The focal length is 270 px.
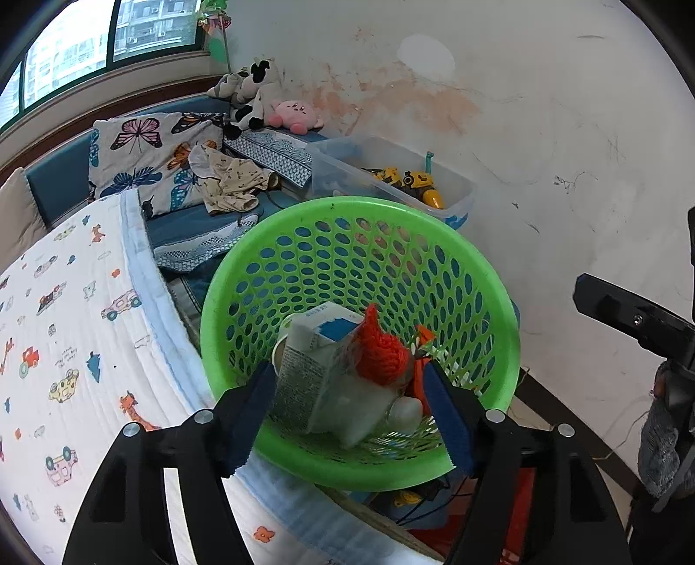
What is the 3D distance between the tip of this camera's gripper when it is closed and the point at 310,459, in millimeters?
68

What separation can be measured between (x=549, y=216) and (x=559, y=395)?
2.357 feet

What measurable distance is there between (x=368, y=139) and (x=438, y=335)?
0.779m

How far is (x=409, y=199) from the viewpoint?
52.2 centimetres

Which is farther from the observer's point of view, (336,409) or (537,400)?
(537,400)

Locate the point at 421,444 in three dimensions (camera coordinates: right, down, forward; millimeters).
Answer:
(60, 119, 185)

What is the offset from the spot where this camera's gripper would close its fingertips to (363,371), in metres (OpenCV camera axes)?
(0.017, 0.040, 0.126)

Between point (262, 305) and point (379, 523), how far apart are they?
23.5 centimetres

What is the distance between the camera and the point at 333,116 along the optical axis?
2.845 ft

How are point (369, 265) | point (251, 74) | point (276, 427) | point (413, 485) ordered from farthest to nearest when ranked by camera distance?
point (251, 74)
point (369, 265)
point (276, 427)
point (413, 485)

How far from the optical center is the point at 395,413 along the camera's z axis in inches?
9.58

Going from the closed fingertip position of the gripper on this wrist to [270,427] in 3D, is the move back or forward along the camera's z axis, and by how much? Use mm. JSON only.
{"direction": "forward", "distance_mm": 24}

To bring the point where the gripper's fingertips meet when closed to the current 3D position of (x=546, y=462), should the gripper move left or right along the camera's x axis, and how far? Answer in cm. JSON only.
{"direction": "right", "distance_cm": 6.0}

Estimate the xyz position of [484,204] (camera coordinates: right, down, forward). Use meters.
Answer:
(0.414, -0.276, 0.698)

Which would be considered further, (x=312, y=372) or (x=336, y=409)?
(x=336, y=409)

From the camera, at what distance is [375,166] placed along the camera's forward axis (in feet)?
2.812

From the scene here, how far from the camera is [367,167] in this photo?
876 mm

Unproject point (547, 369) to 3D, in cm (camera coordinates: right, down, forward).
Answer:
(76.2, 28.0, 77.7)

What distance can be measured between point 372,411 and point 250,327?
147 mm

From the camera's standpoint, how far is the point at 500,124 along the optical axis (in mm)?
531

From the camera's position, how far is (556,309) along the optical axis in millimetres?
673

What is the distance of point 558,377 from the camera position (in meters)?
0.752

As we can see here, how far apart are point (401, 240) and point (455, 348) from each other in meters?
0.137

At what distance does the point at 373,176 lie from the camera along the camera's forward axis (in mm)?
602

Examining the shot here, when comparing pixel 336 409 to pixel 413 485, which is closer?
pixel 413 485

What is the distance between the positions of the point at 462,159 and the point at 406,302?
582 mm

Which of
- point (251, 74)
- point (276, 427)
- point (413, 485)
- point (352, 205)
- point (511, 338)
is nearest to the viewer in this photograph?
point (413, 485)
